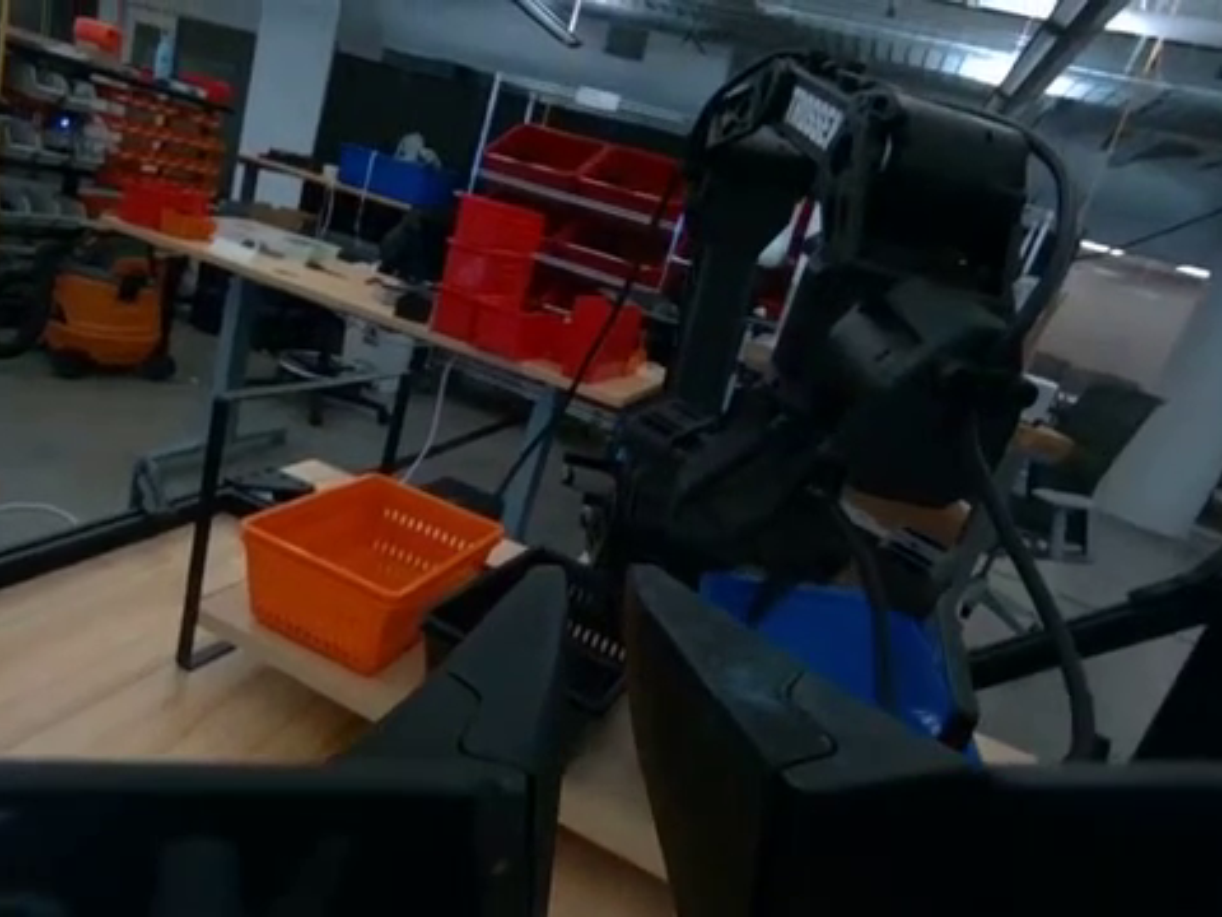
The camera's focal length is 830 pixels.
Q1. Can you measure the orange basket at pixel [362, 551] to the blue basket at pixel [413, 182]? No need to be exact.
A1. Around 14 feet

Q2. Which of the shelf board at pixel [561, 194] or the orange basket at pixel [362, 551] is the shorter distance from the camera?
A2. The orange basket

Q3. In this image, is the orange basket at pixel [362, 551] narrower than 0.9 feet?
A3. Yes

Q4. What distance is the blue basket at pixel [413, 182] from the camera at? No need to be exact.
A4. Around 14 feet

